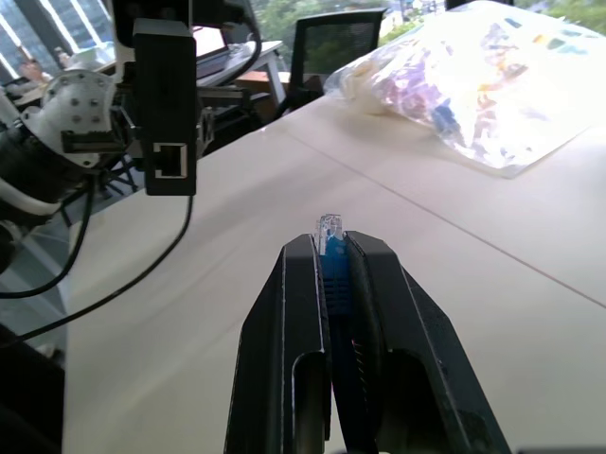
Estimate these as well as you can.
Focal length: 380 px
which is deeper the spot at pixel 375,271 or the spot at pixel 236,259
the spot at pixel 236,259
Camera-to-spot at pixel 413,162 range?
17.7 inches
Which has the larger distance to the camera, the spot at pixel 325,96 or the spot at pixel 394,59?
the spot at pixel 325,96
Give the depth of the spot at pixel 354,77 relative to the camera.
25.0 inches
